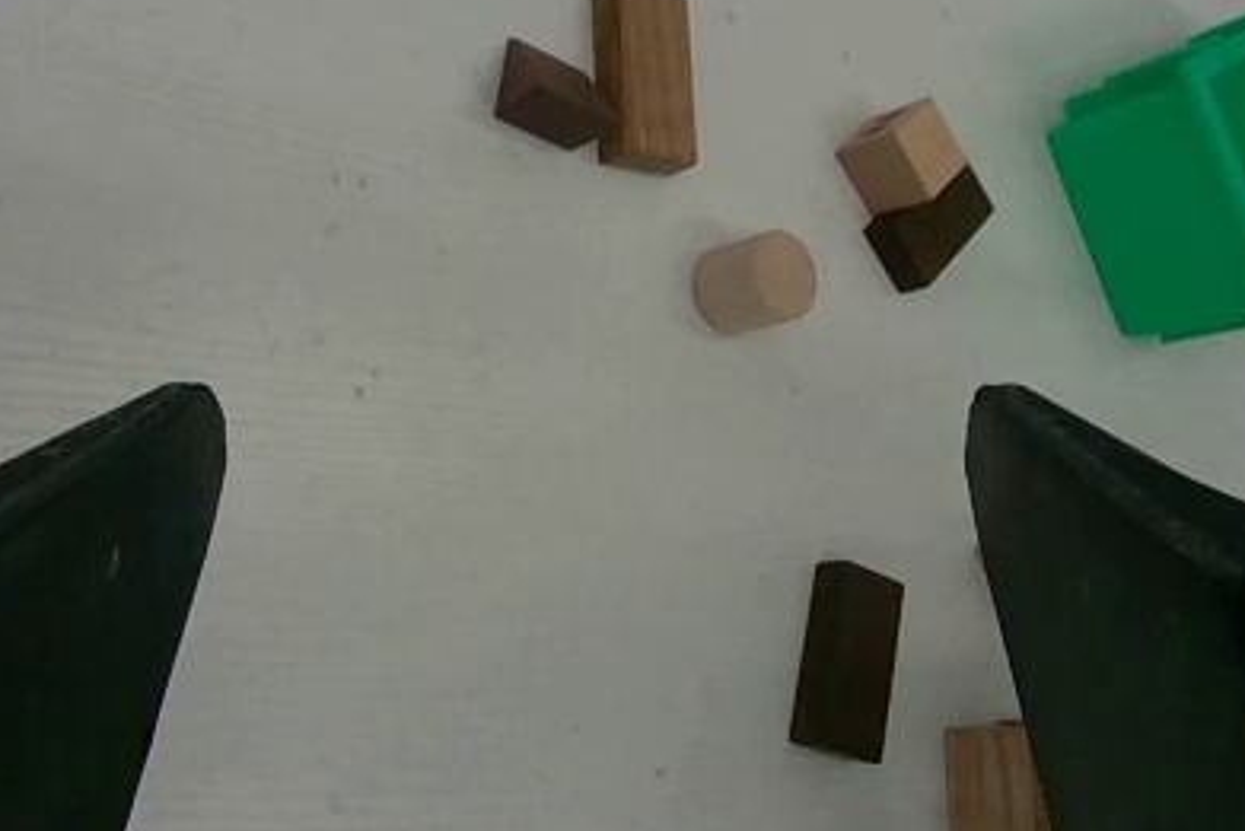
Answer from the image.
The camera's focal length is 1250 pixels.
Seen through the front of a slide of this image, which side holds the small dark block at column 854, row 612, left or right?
Right.
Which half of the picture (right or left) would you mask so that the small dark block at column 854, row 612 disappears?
Right.
